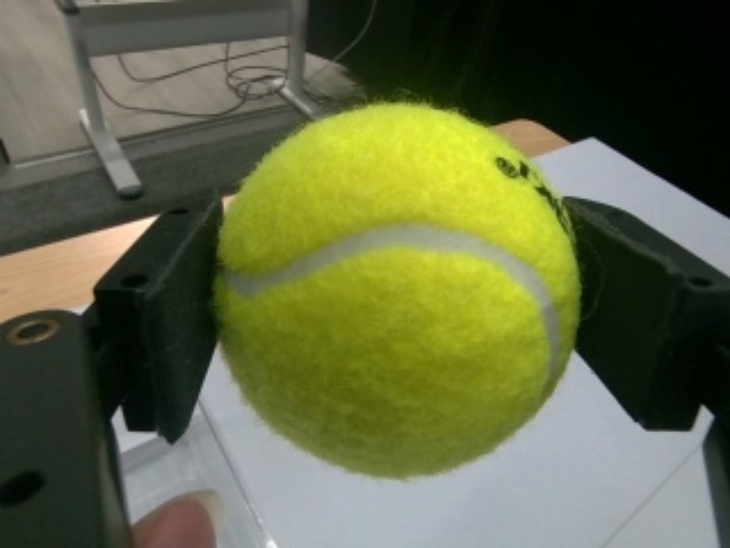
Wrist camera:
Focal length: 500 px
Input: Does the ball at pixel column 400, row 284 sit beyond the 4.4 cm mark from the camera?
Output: yes
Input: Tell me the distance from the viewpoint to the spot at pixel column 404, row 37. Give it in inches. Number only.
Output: 72.0
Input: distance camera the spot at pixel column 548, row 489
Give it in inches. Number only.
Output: 11.3
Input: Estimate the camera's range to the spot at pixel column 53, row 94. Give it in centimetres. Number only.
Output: 185.7
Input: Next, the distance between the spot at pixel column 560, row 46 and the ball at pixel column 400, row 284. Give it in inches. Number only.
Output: 60.3
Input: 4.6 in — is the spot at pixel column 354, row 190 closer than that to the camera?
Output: yes
